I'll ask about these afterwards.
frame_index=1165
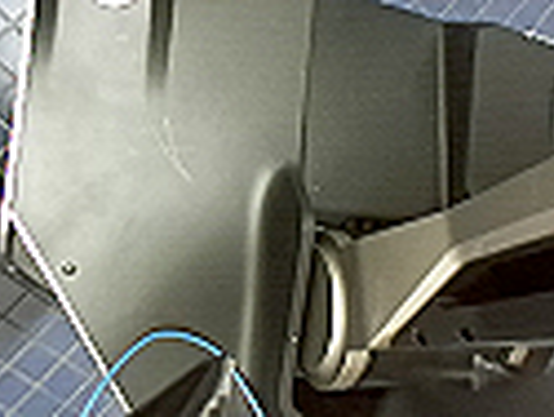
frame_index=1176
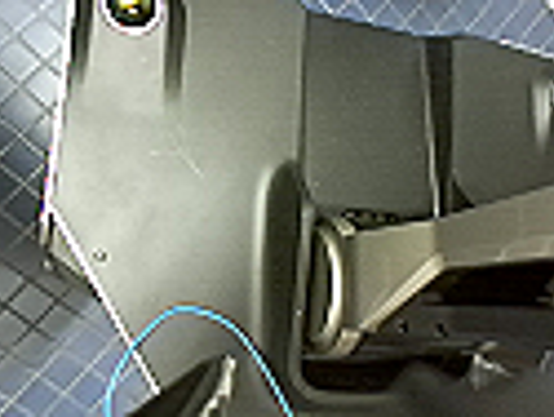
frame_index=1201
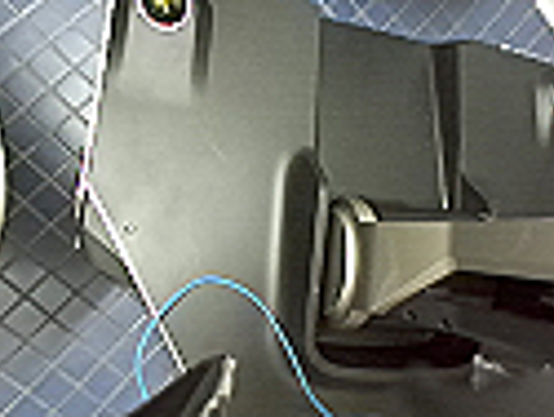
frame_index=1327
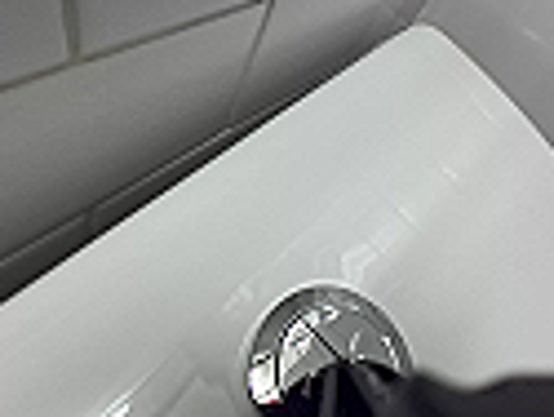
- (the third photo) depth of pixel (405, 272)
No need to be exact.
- 11 in
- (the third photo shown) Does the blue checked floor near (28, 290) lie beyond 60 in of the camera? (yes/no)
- No
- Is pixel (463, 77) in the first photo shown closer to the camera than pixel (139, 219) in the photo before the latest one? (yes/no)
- No
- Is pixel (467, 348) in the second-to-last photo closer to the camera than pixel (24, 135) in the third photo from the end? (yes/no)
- Yes
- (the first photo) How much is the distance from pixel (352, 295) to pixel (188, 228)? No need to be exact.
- 6 in
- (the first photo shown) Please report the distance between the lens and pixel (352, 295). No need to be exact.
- 11 in
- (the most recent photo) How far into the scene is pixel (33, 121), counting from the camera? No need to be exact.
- 7 in
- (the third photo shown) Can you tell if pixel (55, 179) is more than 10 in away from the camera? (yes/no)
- Yes
